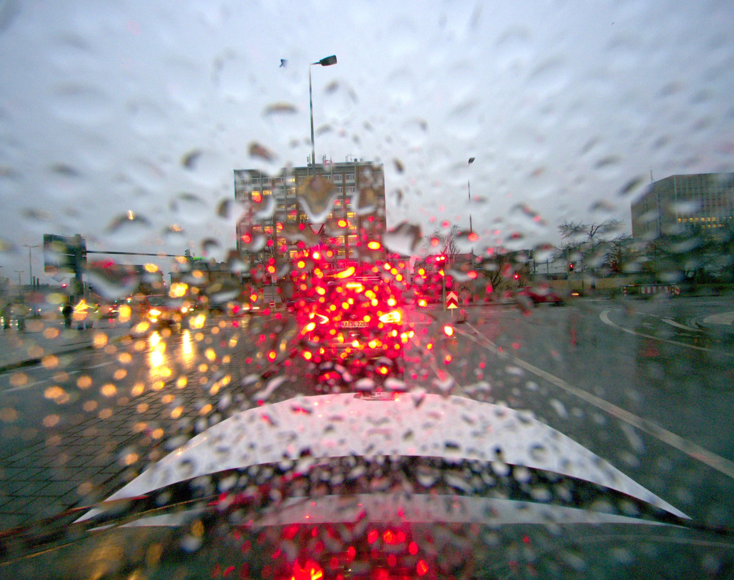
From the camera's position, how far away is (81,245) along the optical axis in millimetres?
18317

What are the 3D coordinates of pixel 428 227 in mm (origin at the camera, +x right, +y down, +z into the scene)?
(3150, -3373, 15517)

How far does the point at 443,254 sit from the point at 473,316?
4.59 m

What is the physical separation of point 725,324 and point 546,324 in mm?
4787

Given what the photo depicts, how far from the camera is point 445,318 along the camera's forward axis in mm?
12427

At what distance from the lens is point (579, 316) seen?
12.2 m

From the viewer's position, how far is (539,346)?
688 centimetres

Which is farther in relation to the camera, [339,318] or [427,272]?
[427,272]

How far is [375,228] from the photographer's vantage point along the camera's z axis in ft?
42.4

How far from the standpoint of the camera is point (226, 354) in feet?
22.5

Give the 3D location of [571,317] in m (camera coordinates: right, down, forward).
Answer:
(8.85, 1.27, 12.21)

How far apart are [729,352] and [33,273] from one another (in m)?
86.1

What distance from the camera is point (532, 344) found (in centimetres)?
720

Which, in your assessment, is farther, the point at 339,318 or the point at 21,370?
the point at 21,370

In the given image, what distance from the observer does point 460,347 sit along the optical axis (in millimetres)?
12133

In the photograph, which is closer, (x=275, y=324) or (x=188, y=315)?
(x=188, y=315)

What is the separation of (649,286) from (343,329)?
28.6 metres

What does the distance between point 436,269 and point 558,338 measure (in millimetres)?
5836

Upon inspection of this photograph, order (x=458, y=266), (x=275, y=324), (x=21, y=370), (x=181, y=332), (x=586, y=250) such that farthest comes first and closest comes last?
1. (x=586, y=250)
2. (x=275, y=324)
3. (x=181, y=332)
4. (x=458, y=266)
5. (x=21, y=370)

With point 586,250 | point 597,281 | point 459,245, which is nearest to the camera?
point 459,245

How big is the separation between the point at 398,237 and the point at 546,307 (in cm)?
972

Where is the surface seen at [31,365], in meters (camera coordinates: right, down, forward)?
(-9.16, 2.05, 7.37)

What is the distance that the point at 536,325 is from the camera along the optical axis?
10197 millimetres
